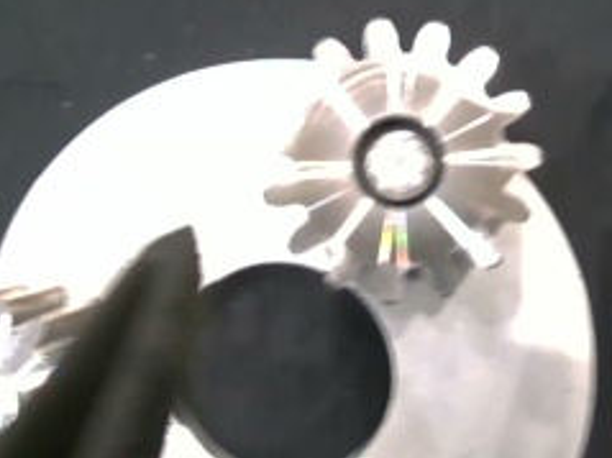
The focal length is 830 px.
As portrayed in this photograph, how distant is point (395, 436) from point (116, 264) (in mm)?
72

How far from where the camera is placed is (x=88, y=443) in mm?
86

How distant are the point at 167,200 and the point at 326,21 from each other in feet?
0.171

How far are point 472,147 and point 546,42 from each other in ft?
0.199

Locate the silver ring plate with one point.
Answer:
(546, 413)

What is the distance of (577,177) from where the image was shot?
0.178 metres

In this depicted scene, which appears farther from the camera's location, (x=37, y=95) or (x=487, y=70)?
(x=37, y=95)

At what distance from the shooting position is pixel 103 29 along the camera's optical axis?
19.2 cm

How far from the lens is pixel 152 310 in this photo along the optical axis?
105 mm

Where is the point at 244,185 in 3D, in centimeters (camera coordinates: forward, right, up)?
(18.1, -1.3, 0.9)

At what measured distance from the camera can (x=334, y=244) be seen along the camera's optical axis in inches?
5.29

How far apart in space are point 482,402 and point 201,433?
0.065 metres

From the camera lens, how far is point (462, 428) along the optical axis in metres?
0.178

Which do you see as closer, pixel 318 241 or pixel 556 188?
pixel 318 241

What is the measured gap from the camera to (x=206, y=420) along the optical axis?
0.631 feet

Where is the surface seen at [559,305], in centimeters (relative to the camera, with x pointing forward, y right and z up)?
(17.4, 5.5, -1.7)

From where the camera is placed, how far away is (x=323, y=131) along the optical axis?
135 mm
